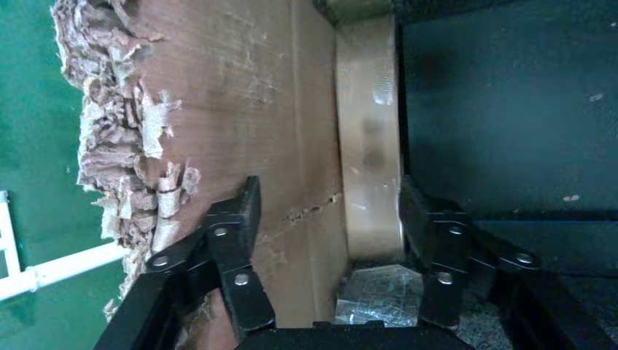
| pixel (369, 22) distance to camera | 29.2 cm |
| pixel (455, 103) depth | 31.0 cm |
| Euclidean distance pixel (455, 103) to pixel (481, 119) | 2.8 cm |
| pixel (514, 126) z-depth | 29.4 cm |
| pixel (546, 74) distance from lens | 27.7 cm |
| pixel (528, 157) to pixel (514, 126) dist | 3.1 cm |
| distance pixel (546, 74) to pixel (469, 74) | 6.2 cm |
